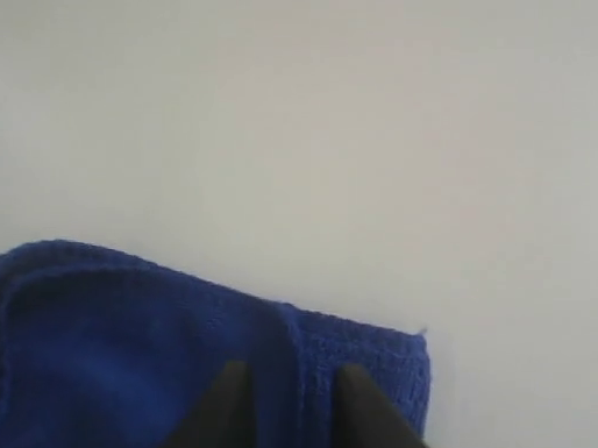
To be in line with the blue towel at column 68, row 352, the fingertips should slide 2.3 inches to the left.
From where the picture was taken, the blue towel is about 6.0 inches away.
